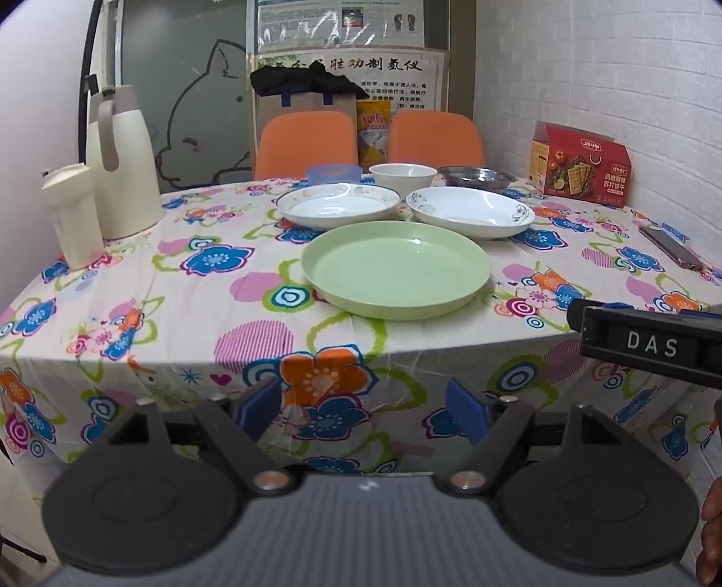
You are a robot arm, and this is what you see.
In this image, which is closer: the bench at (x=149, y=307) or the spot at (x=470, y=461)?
The spot at (x=470, y=461)
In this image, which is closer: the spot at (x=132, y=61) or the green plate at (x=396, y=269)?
The green plate at (x=396, y=269)
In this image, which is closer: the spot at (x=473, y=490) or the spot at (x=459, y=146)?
The spot at (x=473, y=490)
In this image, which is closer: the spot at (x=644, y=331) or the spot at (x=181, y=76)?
The spot at (x=644, y=331)
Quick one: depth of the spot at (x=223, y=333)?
Approx. 24.9 centimetres
